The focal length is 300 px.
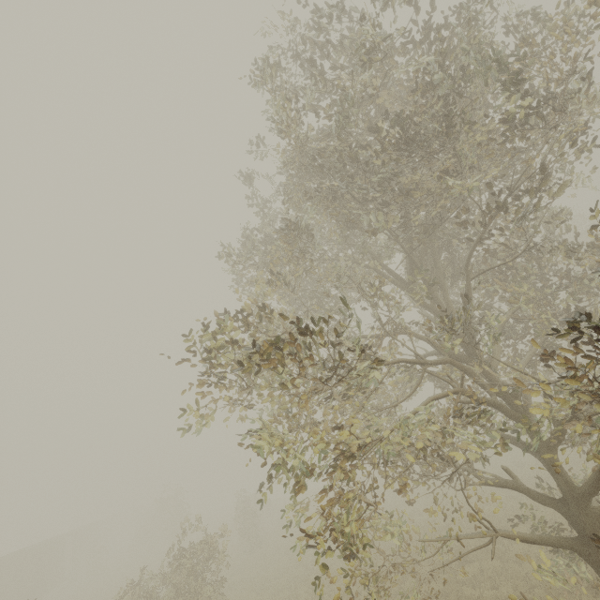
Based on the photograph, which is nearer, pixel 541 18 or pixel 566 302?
pixel 541 18

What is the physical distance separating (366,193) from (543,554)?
282 inches

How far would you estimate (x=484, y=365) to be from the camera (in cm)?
704

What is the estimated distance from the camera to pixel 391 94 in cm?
674

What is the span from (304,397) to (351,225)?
5369mm

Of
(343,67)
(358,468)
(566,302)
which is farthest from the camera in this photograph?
(566,302)

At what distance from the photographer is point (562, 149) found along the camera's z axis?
5.88 m

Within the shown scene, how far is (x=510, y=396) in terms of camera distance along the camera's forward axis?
6.57 meters

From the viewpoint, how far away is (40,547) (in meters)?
25.1

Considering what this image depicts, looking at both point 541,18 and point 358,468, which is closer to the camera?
point 358,468

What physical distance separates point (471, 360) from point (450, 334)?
2.27 meters

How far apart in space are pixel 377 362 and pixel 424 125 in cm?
408

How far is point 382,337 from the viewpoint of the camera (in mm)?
7473

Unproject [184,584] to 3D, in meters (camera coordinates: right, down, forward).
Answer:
(-4.43, 10.88, 11.48)

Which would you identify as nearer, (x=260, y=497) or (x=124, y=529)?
(x=260, y=497)

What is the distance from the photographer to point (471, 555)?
39.6 ft

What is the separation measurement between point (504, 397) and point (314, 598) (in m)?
12.8

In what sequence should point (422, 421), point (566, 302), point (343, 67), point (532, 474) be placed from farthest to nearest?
point (532, 474) → point (566, 302) → point (343, 67) → point (422, 421)

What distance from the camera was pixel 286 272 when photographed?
7.16m

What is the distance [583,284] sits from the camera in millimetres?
7172
